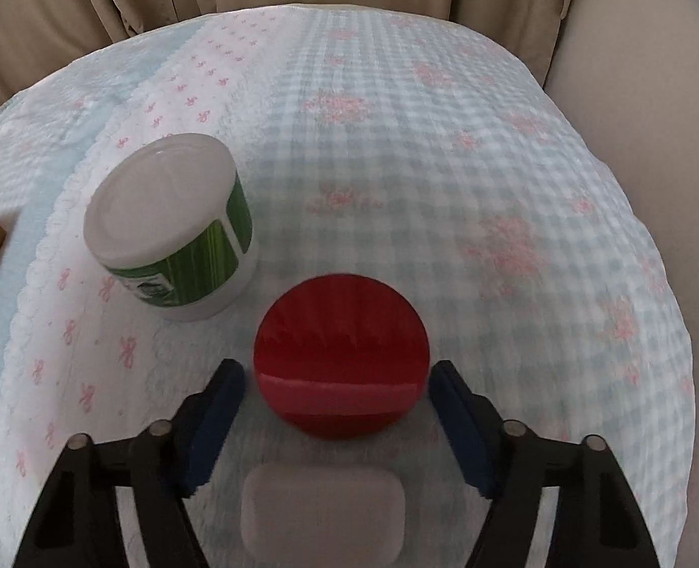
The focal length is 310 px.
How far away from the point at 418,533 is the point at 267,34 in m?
0.48

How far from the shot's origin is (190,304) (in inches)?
4.49

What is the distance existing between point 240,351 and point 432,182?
0.13m

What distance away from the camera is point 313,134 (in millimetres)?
185

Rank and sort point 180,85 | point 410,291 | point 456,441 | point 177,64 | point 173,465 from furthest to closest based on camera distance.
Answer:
1. point 177,64
2. point 180,85
3. point 410,291
4. point 456,441
5. point 173,465

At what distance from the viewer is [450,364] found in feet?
0.34

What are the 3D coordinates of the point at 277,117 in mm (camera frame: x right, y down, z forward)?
(-50, -117, 194)

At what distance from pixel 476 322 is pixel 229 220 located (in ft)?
0.36

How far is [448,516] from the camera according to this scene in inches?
3.57

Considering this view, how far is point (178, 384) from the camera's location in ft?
0.36

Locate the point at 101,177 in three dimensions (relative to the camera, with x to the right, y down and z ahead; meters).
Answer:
(-0.182, -0.079, 0.166)

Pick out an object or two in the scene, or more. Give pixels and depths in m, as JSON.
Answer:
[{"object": "white earbud case", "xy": [324, 516], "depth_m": 0.082}, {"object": "green-labelled white tub", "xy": [172, 243], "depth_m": 0.088}, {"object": "red-lidded jar", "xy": [342, 354], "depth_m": 0.089}]

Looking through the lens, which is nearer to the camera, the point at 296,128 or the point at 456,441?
the point at 456,441

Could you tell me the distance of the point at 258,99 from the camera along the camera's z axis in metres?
0.21

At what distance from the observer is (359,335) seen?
0.09 metres

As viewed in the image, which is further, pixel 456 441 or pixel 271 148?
pixel 271 148

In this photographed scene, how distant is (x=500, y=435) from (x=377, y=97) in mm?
235

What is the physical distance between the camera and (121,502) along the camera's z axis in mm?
82
